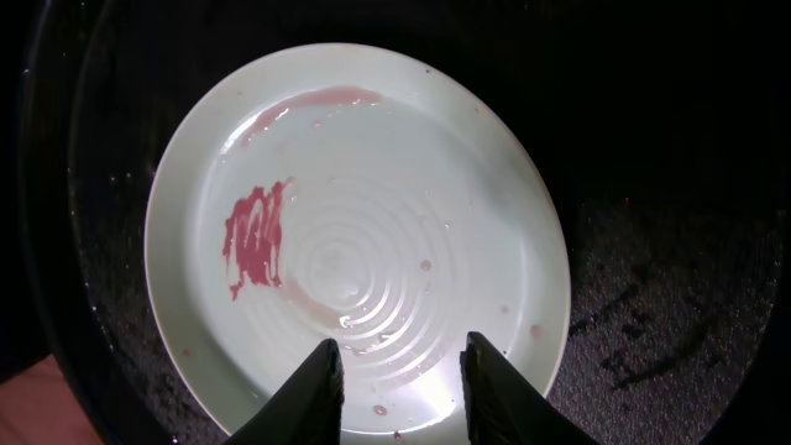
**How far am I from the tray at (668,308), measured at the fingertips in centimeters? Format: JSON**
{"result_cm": 10.8}

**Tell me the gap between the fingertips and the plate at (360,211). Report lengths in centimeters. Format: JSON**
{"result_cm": 8.6}

